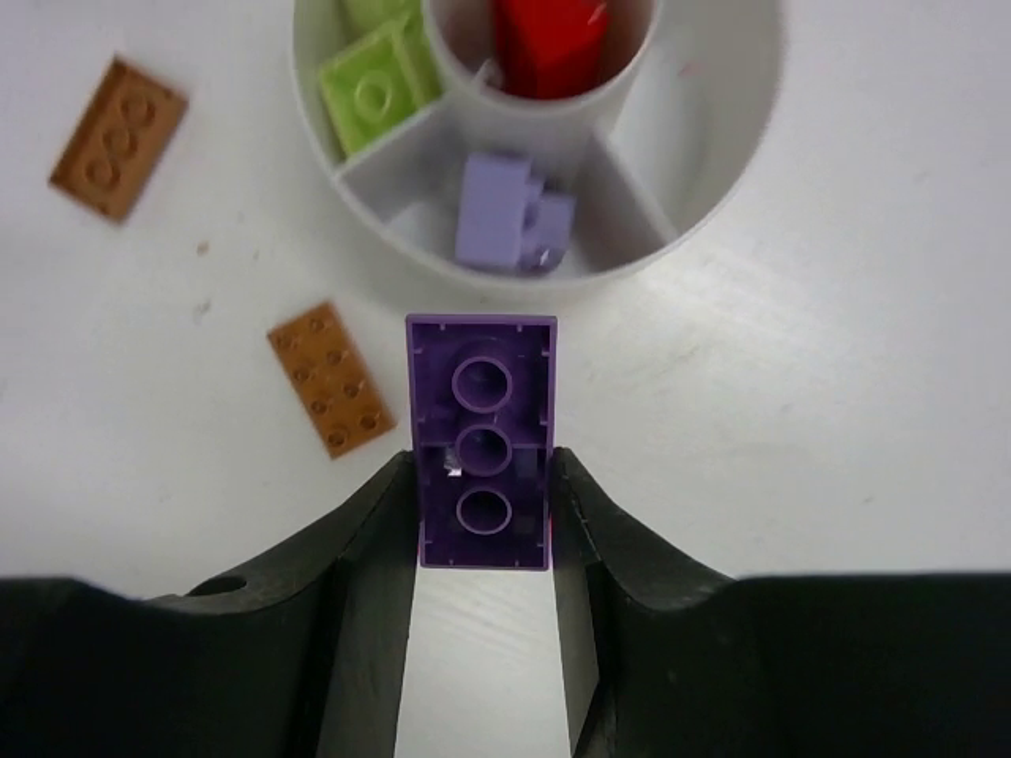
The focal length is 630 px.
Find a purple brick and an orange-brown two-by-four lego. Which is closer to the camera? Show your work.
Purple brick: pixel (482, 370), depth ≈ 13.7 cm
Orange-brown two-by-four lego: pixel (318, 354), depth ≈ 27.5 cm
Comparison: 13.7 < 27.5
Answer: purple brick
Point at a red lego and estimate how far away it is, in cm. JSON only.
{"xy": [548, 40], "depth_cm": 17.1}
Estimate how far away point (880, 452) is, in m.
0.28
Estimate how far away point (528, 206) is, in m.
0.20
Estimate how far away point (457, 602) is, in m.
0.29
